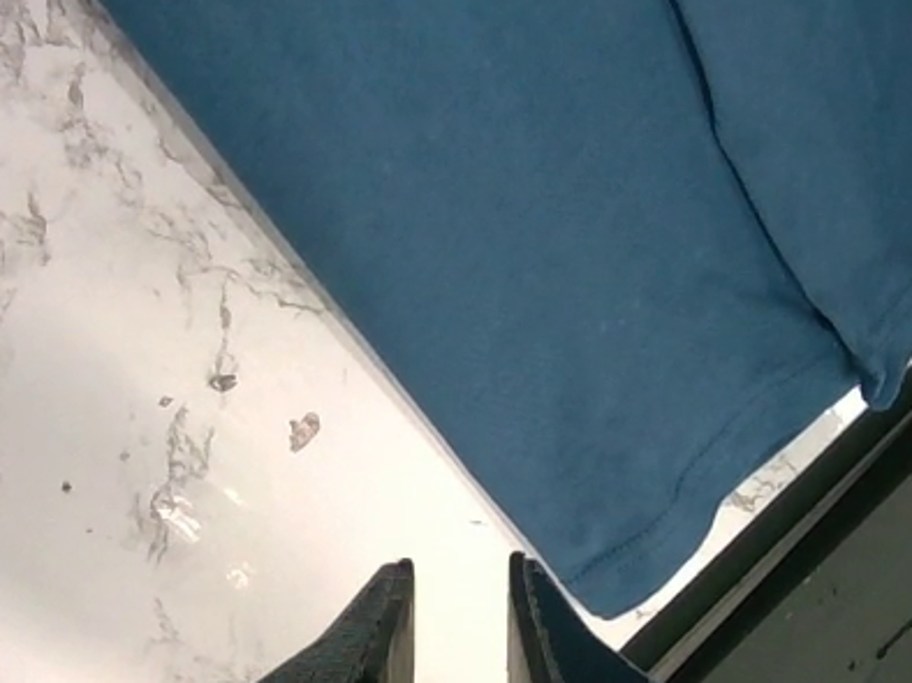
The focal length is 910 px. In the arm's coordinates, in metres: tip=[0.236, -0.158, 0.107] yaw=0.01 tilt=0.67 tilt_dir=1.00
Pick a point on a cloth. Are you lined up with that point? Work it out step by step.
Cloth: at (477, 109)
Going straight down, the gripper lands at: (305, 424)
Offset right in the image: about 0.047 m
Offset up in the image: about 0.077 m
Image right, in the arm's axes = (cos(yaw), sin(yaw)) = (cos(0.01), sin(0.01)) = (1.000, 0.010)
Image up, in the arm's axes = (-sin(yaw), cos(yaw)) = (-0.010, 1.000)
Move = offset right * image right + offset up * image up = 0.047 * (1.000, 0.010) + 0.077 * (-0.010, 1.000) = (0.046, 0.077) m
New position = tip + move = (0.236, -0.158) + (0.046, 0.077) = (0.282, -0.081) m
Distance to move = sqrt(0.046^2 + 0.077^2) = 0.090 m
Lined up (within 0.02 m)? 0.090 >= 0.02, so no
